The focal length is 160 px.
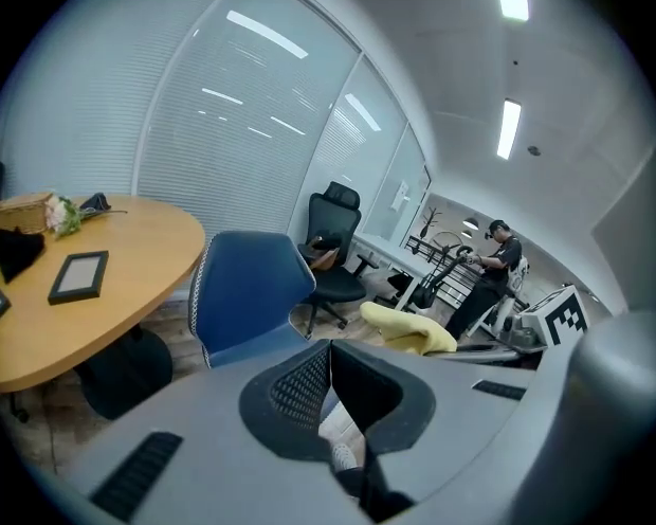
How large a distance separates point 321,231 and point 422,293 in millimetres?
1269

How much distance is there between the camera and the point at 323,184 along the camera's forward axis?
125.9 cm

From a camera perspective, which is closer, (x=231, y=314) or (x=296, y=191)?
(x=231, y=314)

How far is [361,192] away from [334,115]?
81.6 cm

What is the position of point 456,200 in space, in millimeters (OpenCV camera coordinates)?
(2733, -1323, 2743)

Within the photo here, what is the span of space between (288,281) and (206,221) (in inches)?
28.26

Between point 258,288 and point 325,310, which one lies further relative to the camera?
point 325,310

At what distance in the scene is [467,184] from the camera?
2.523 m

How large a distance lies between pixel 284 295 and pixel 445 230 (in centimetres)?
366.4

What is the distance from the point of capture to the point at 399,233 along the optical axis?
10.092 feet

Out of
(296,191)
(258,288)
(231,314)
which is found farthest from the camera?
(296,191)

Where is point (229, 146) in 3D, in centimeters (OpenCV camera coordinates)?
(-54.5, -64.4, 68.4)

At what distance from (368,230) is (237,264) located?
1.979 meters

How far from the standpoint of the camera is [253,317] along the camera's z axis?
0.483m

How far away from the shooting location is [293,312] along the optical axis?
1.325m

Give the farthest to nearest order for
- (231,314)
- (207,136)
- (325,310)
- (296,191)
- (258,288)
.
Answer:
(325,310), (296,191), (207,136), (258,288), (231,314)

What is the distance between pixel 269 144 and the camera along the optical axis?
821mm

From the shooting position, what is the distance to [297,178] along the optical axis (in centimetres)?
108.4

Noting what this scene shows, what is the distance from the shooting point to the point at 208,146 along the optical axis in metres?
0.616

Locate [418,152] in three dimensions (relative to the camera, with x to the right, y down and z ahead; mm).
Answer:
(1434, -1740, 2047)

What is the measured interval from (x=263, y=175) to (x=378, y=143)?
1258 millimetres

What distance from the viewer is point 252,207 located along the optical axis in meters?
0.979

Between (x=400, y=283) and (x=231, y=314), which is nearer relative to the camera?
(x=231, y=314)
